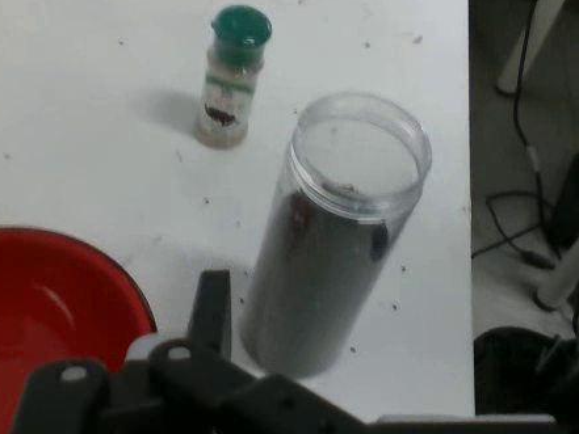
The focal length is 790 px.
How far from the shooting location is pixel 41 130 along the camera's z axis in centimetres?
54.5

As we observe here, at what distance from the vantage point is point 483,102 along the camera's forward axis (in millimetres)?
1440

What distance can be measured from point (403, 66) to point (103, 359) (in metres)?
0.36

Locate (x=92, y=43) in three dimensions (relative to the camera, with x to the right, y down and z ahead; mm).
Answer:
(-150, -132, 603)

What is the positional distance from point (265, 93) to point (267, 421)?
20.02 inches

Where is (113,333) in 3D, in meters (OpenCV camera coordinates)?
(-0.093, 0.062, 0.422)

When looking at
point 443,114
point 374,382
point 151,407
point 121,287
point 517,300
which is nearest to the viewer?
point 151,407

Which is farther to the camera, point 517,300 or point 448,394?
point 517,300

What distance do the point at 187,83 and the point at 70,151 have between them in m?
0.11

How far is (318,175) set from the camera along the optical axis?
33.3 centimetres

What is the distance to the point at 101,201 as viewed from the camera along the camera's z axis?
0.52 m

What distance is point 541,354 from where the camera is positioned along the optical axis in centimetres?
96.4

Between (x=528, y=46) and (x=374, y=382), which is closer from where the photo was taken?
(x=374, y=382)

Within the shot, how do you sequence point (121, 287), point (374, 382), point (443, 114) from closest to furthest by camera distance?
point (121, 287) < point (374, 382) < point (443, 114)

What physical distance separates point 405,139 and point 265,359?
0.553 feet

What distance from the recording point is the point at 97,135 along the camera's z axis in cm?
55.1

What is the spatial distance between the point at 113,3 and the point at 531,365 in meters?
0.64

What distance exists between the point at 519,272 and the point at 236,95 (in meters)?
0.82

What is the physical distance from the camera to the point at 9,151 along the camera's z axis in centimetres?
53.0

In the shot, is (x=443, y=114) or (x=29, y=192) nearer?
(x=29, y=192)

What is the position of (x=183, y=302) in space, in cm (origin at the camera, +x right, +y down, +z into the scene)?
(-6.5, 5.2, 48.6)

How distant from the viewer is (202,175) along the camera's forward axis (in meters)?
0.55

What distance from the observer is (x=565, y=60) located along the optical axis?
5.086ft
